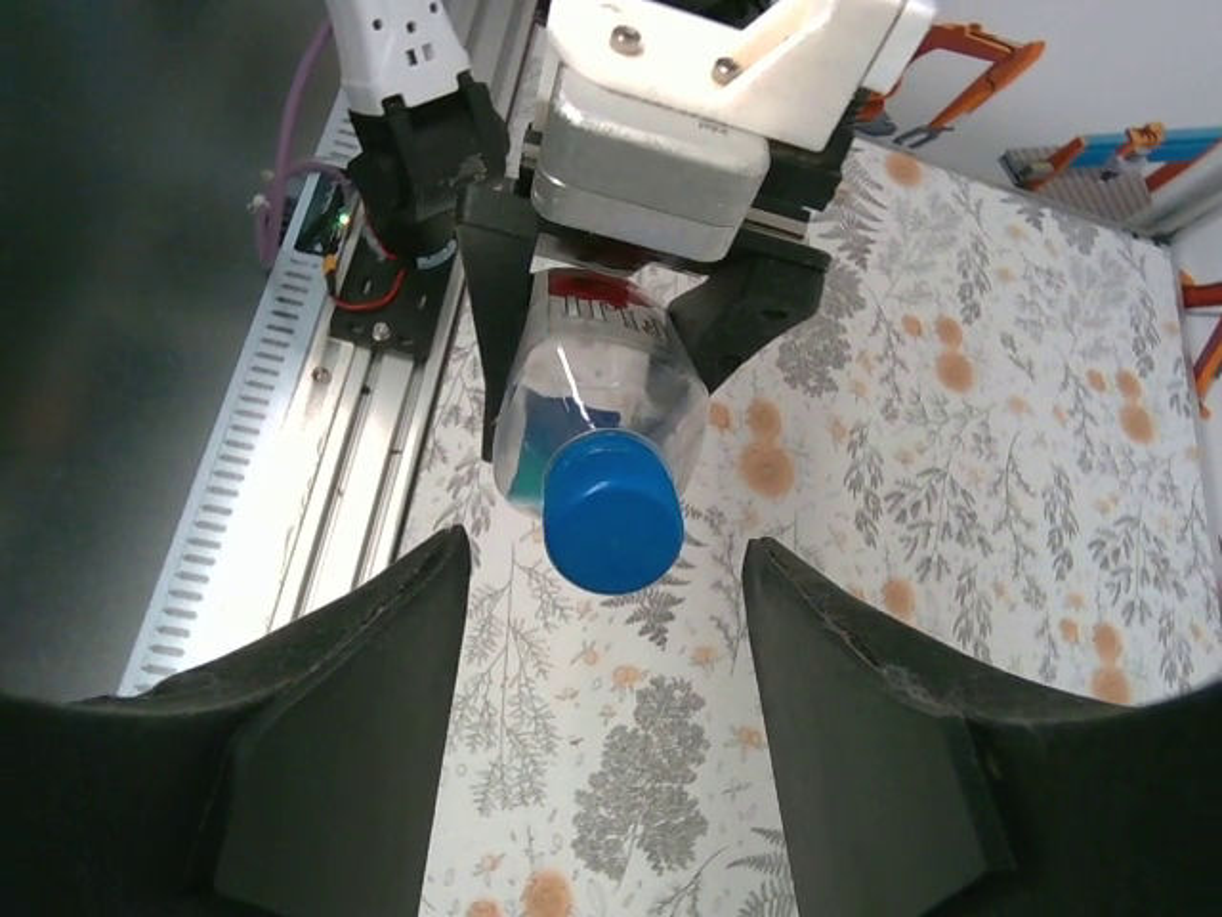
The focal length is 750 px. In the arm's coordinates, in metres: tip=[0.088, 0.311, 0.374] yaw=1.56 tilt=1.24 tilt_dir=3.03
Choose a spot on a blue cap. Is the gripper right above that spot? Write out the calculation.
Blue cap: at (611, 509)
Going straight down, the gripper lands at: (593, 562)
Error right in the image ≈ 0.002 m
Error up in the image ≈ 0.010 m
Image right, in the arm's axes = (cos(yaw), sin(yaw)) = (cos(1.56), sin(1.56)) = (0.011, 1.000)
Image up, in the arm's axes = (-sin(yaw), cos(yaw)) = (-1.000, 0.011)
Move = error right × image right + error up × image up = 0.002 × (0.011, 1.000) + 0.010 × (-1.000, 0.011) = (-0.010, 0.002) m
Target = tip + move = (0.088, 0.311) + (-0.010, 0.002) = (0.078, 0.313) m
Length of the move = √((-0.010)² + 0.002²) = 0.010 m
Lined up (within 0.02 m)? 0.010 < 0.02, so yes
